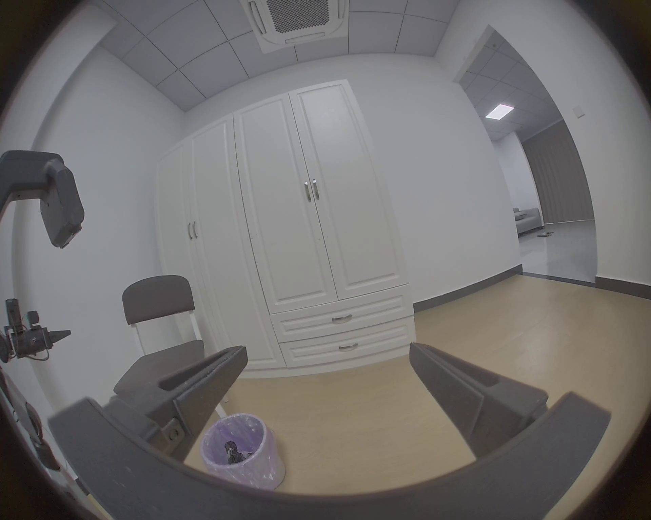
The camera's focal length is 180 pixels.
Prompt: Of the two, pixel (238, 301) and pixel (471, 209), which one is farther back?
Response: pixel (471, 209)

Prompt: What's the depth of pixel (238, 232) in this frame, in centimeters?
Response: 94.0 centimeters

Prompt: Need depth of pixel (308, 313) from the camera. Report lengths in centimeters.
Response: 93.6 centimeters

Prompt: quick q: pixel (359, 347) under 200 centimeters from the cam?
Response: yes

